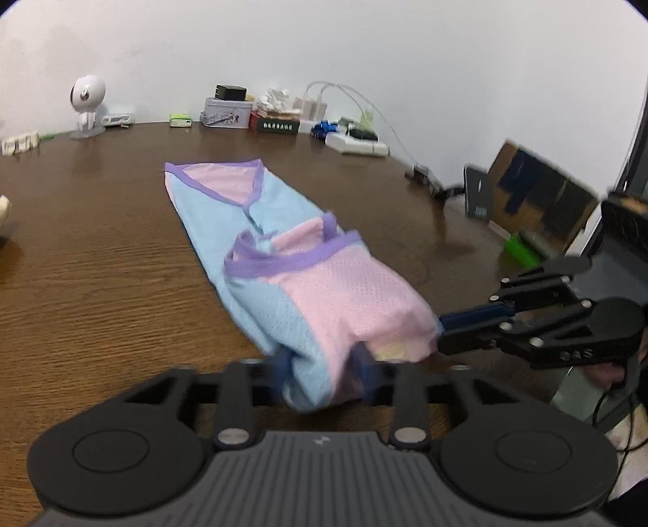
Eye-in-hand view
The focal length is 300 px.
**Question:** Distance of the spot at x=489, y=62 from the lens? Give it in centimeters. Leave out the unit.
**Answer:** 80.9

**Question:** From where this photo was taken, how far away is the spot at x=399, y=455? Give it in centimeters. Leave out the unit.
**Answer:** 5.3

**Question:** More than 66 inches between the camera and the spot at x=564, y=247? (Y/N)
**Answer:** N.

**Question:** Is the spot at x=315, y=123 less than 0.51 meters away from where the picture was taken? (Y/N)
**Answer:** N.

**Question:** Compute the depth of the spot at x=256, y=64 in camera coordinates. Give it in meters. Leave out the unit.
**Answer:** 0.588

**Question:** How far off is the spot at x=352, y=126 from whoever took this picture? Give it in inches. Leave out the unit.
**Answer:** 28.6

